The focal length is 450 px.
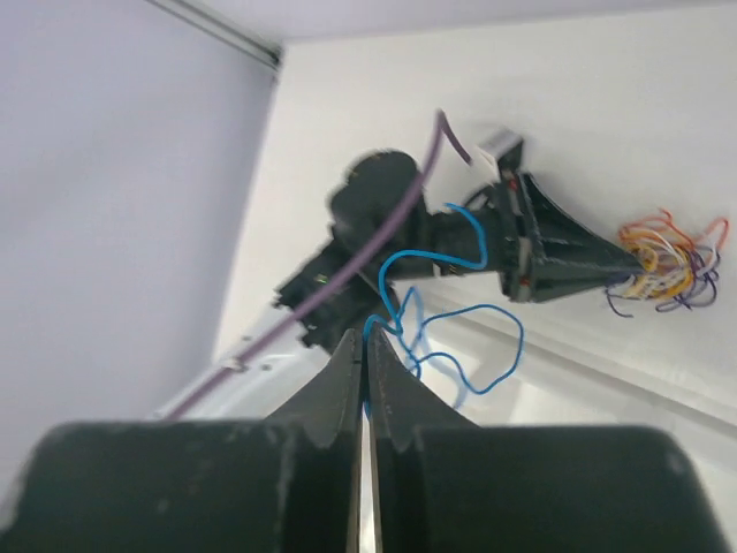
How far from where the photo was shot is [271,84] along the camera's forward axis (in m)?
0.80

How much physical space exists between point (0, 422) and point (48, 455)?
824 mm

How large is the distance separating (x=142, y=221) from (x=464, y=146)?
1.695ft

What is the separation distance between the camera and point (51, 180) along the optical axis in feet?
1.98

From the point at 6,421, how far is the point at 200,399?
0.52 metres

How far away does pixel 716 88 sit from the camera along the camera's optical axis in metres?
0.35

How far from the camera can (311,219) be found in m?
0.65

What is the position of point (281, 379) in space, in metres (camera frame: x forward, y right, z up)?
(0.355, -0.070, -0.077)

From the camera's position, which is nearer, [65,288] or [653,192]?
[653,192]

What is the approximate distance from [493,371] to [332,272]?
0.664 feet

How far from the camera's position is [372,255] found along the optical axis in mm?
341

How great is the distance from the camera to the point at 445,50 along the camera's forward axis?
0.52m

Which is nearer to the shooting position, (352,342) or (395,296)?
(352,342)

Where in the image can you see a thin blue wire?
(466, 347)

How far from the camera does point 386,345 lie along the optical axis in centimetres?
12.4

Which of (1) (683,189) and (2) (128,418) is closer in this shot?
(1) (683,189)

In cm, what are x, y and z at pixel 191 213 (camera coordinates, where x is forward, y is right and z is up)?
(76.5, -30.4, 11.8)

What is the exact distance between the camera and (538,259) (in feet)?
1.10
